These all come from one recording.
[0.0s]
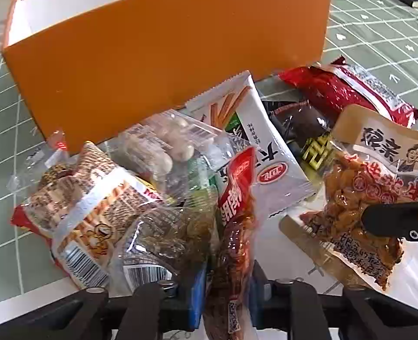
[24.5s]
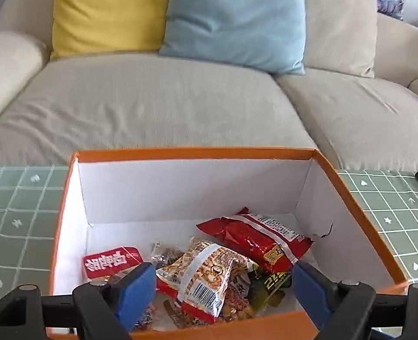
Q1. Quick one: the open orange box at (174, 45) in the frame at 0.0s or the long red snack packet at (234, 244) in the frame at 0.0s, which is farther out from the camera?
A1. Depth comparison of the long red snack packet at (234, 244) in the frame at 0.0s and the open orange box at (174, 45) in the frame at 0.0s: the farther is the open orange box.

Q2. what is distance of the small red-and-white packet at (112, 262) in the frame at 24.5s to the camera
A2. The small red-and-white packet at (112, 262) in the frame at 24.5s lies at roughly 33.5 cm from the camera.

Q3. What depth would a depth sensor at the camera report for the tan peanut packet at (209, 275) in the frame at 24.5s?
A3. From where the picture was taken, the tan peanut packet at (209, 275) in the frame at 24.5s is about 27.4 cm away.

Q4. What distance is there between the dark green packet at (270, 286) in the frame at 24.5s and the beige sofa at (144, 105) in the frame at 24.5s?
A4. Between the dark green packet at (270, 286) in the frame at 24.5s and the beige sofa at (144, 105) in the frame at 24.5s, the distance is 47.1 cm.

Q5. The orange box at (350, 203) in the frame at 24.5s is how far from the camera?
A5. From where the picture was taken, the orange box at (350, 203) in the frame at 24.5s is about 32.4 cm away.

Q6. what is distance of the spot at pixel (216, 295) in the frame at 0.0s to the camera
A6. The z-distance from the camera to the spot at pixel (216, 295) in the frame at 0.0s is 13.2 cm.

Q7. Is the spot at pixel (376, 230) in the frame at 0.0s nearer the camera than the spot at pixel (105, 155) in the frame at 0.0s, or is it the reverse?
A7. Between the spot at pixel (105, 155) in the frame at 0.0s and the spot at pixel (376, 230) in the frame at 0.0s, the nearer to the camera turns out to be the spot at pixel (376, 230) in the frame at 0.0s.

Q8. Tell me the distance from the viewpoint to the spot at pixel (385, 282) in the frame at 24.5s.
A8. The range from the camera to the spot at pixel (385, 282) in the frame at 24.5s is 25.8 cm.

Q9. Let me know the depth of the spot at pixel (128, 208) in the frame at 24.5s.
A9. Looking through the camera, the spot at pixel (128, 208) in the frame at 24.5s is about 38.9 cm away.

